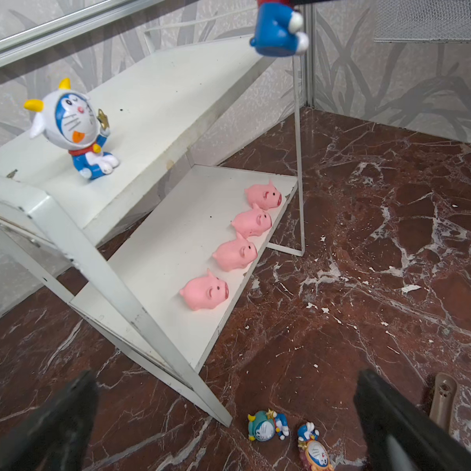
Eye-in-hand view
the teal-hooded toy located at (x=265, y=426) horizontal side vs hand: Right
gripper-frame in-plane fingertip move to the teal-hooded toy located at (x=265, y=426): Right 5 centimetres / down 25 centimetres
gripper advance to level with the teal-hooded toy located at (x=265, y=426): 13 centimetres
